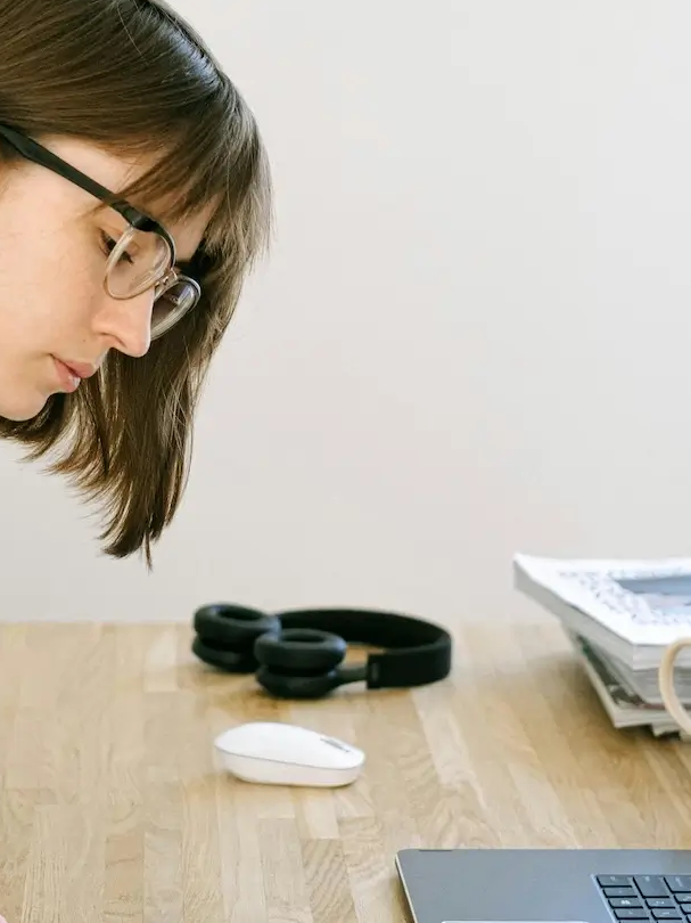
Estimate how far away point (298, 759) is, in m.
1.43
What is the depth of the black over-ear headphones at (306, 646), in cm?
169.1
